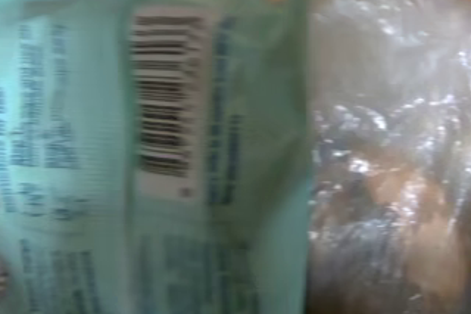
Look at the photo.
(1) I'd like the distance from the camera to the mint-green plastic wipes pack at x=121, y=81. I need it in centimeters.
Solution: Around 7.6 cm.
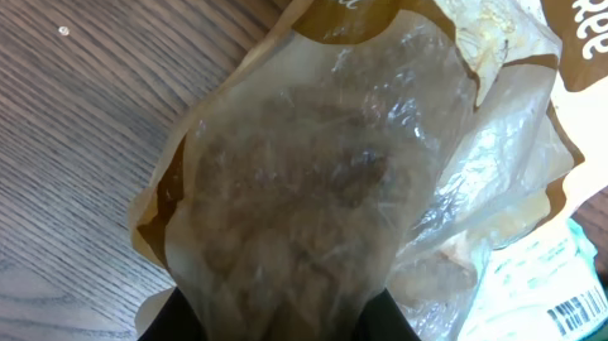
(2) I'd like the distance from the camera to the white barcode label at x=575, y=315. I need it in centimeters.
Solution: Around 16.8 cm.
